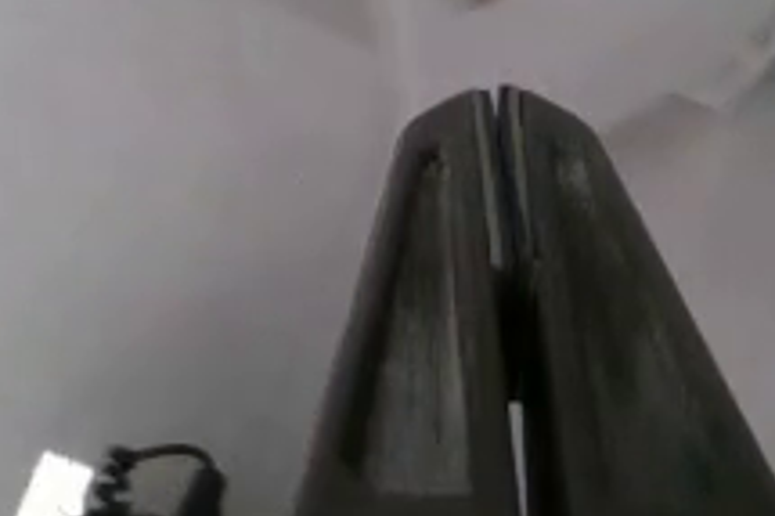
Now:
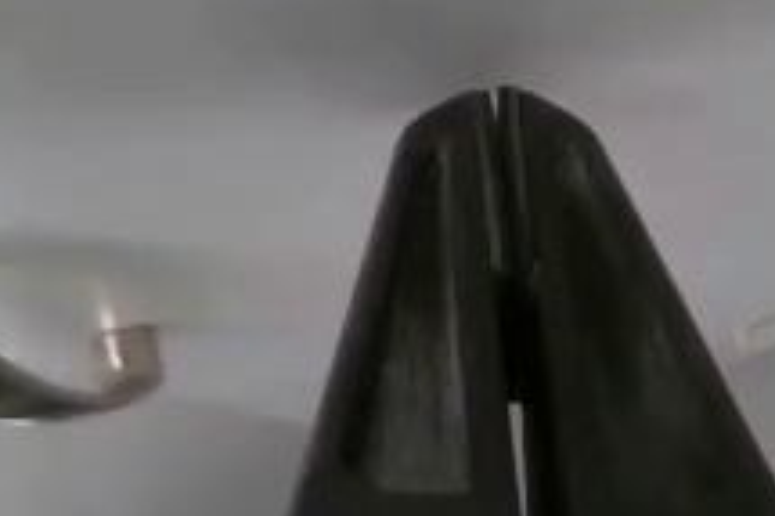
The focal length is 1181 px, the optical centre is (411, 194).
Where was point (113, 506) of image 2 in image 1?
[183, 213]
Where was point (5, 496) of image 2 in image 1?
[88, 199]
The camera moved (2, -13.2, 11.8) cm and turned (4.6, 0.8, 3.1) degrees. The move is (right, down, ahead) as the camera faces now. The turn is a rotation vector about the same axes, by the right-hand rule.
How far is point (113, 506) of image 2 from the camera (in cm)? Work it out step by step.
Same point in image 1: (183, 213)
Lens distortion: small
Without the rotation = (183, 213) rotated by (-4.6, -0.8, -3.1) degrees = (169, 321)
Parallax in y = 321 - 506 = -185 px
Pixels from centre = 321 - 194 = 127 px
Depth = (focal length * move down - pixels from centre * move ahead) / parallax = (1181 * (-13.2) - 127 * 11.8) / (-185) = (-15589.2 - 1498.6) / (-185) = -17087.8 / (-185) = 92.4 cm
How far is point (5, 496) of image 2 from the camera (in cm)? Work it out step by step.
Same point in image 1: (88, 199)
Lens distortion: small
Without the rotation = (88, 199) rotated by (-4.6, -0.8, -3.1) degrees = (72, 312)
Parallax in y = 312 - 496 = -184 px
Pixels from centre = 312 - 194 = 118 px
Depth = (focal length * move down - pixels from centre * move ahead) / parallax = (1181 * (-13.2) - 118 * 11.8) / (-184) = (-15589.2 - 1392.4) / (-184) = -16981.6 / (-184) = 92.3 cm
